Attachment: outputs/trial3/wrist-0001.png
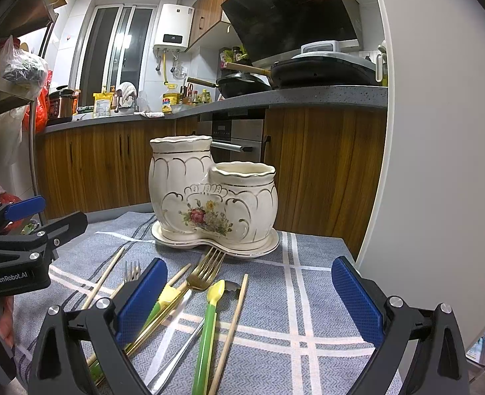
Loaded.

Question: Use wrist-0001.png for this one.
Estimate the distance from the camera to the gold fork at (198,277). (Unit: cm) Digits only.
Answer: 22.2

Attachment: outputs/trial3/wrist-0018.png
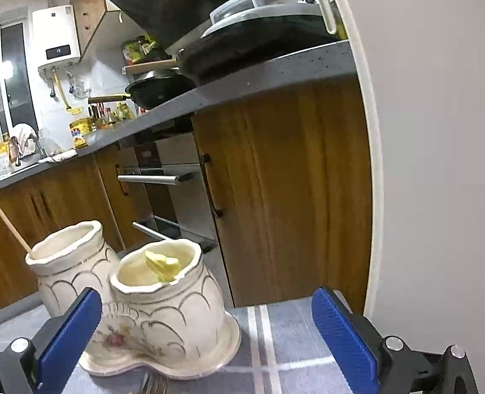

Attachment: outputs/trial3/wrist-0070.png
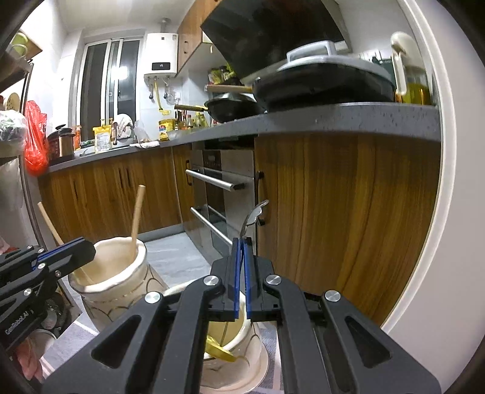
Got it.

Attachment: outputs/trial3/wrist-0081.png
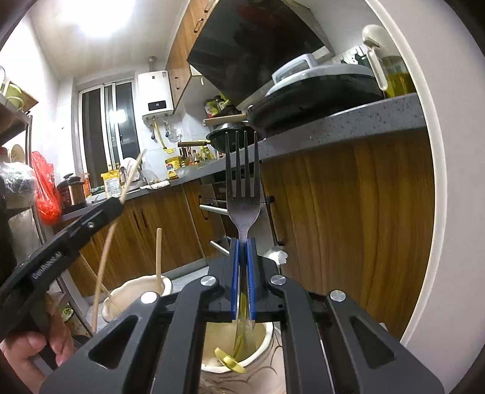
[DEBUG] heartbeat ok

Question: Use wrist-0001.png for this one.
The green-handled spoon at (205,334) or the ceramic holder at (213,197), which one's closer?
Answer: green-handled spoon

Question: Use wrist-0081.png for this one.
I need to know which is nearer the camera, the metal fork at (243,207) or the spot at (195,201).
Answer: metal fork at (243,207)

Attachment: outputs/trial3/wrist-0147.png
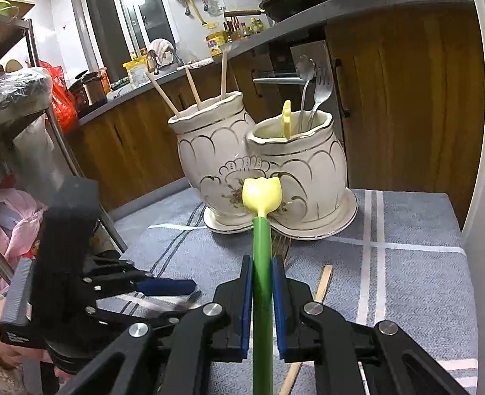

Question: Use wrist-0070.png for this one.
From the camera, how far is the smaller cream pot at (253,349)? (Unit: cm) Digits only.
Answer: 11.0

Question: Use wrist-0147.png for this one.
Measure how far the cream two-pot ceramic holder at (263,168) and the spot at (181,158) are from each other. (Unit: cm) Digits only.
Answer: 9.2

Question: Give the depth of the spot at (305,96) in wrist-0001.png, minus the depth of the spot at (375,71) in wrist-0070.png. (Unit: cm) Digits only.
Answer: 22.8

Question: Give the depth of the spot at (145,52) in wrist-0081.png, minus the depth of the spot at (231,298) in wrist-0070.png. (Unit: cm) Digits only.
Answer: 142.0

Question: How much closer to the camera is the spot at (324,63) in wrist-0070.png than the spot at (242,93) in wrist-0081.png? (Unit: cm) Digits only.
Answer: 98.1

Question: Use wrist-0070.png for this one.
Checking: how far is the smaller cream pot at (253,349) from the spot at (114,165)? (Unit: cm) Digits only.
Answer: 144.1

